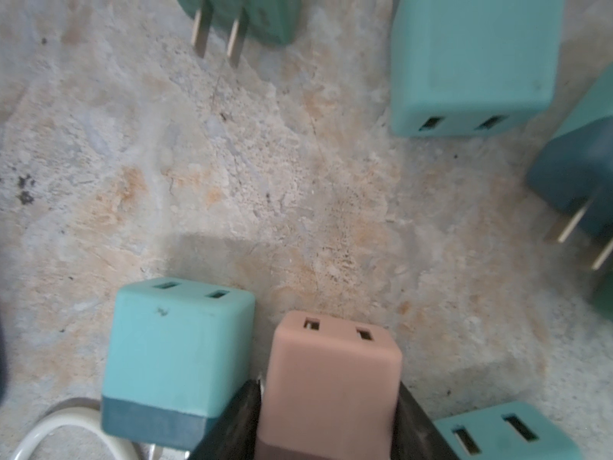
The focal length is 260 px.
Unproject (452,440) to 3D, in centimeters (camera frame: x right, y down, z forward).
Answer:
(5.0, 6.6, 8.1)

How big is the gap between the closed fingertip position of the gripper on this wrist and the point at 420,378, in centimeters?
4.2

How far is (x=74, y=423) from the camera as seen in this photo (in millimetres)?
105

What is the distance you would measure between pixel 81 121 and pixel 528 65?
0.153 m

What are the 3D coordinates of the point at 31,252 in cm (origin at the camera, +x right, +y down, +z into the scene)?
(-11.4, 0.8, 11.2)

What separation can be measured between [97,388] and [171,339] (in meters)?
0.064

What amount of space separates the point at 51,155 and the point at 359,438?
0.149m

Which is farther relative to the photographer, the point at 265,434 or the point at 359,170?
the point at 359,170

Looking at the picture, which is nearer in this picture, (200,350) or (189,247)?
(200,350)

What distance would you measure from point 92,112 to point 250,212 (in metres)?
0.073

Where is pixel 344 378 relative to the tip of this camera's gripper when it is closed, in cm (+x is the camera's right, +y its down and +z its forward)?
(0.8, -1.8, -2.2)

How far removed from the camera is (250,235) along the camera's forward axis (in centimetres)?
10.2

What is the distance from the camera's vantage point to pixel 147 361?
0.259 ft

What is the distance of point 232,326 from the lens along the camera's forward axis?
8.2 centimetres

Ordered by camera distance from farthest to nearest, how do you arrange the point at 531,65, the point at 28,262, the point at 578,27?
the point at 28,262 > the point at 578,27 > the point at 531,65

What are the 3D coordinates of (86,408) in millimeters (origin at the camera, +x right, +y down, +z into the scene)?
(-93, 70, 109)

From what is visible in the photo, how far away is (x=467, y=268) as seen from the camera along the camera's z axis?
3.68 inches

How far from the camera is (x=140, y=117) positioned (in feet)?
0.351

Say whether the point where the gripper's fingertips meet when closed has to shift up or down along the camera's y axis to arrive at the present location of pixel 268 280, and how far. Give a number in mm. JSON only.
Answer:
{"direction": "up", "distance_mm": 38}

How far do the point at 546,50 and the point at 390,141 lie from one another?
0.146 ft

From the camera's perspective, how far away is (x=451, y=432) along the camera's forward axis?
3.31 inches

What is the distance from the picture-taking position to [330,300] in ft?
0.324

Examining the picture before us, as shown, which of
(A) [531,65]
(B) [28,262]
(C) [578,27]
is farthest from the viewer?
(B) [28,262]

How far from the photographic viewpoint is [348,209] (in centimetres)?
9.8

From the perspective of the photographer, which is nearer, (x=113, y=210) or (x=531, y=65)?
(x=531, y=65)

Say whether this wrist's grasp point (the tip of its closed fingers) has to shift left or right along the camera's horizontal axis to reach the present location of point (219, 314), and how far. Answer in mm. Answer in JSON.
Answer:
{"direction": "left", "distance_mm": 30}

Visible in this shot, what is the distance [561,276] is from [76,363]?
195mm
